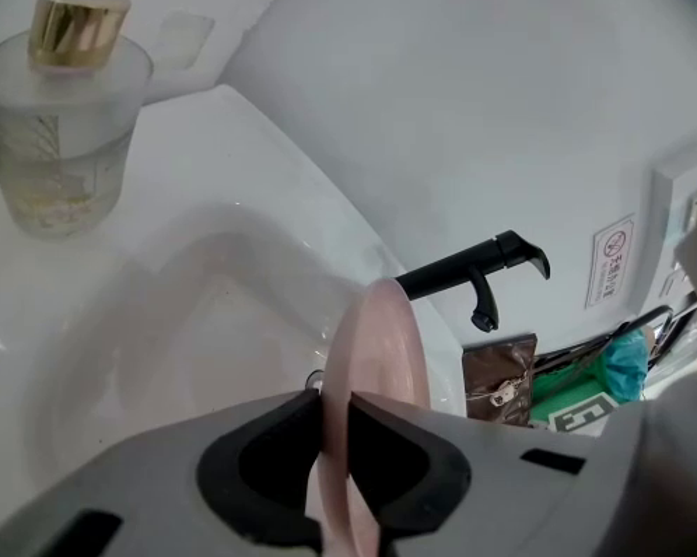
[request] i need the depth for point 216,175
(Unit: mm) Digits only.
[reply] 147
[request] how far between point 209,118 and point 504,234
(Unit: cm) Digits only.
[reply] 34.6
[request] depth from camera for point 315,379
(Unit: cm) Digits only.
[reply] 28.8
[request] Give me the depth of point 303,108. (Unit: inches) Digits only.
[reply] 8.8
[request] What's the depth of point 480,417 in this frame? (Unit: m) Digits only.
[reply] 0.517
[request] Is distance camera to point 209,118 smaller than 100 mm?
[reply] No
